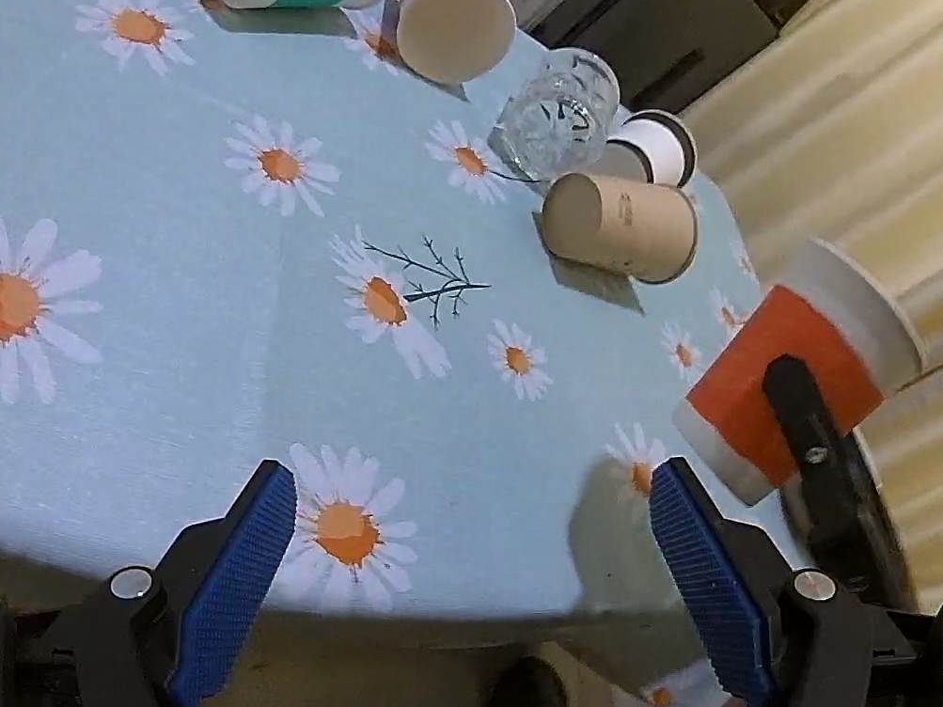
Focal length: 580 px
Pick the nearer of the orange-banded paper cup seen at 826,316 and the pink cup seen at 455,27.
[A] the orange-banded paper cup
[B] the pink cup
[A] the orange-banded paper cup
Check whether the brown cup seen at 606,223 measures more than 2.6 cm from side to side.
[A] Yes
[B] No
[A] Yes
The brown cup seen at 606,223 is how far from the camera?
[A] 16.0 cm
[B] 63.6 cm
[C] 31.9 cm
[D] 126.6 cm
[C] 31.9 cm
